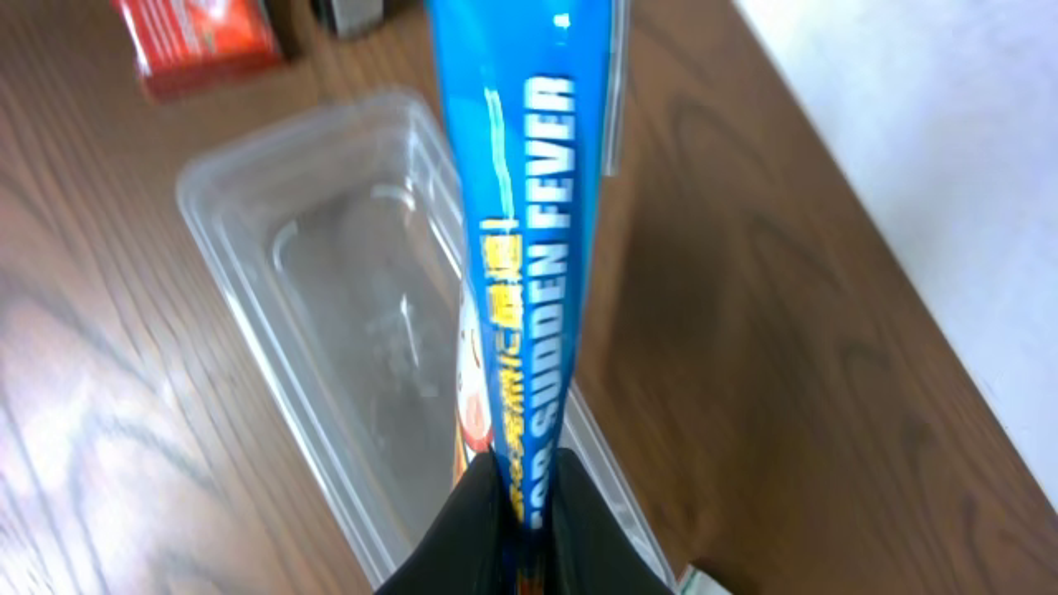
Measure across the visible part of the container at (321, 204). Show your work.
True size ≈ 25.4 cm
Edges: (286, 122), (452, 455)
Apparent size = √((452 - 286)² + (455 - 122)²) = 372 px
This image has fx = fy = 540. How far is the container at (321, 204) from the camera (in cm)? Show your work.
Distance = focal length · true size / apparent size = 540 · 25.4 / 372 = 36.9 cm
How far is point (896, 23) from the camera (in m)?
0.35
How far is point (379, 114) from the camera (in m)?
0.38
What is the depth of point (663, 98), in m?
0.43
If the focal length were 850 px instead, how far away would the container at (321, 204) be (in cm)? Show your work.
Distance = focal length · true size / apparent size = 850 · 25.4 / 372 = 58.0 cm
